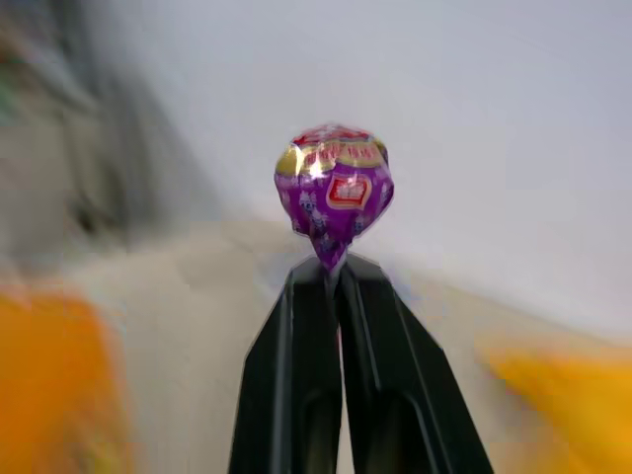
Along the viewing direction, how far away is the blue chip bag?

No blue chip bag in this image

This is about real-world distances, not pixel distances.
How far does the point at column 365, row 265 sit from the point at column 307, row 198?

About 0.020 m

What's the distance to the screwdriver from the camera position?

Can't see any screwdriver

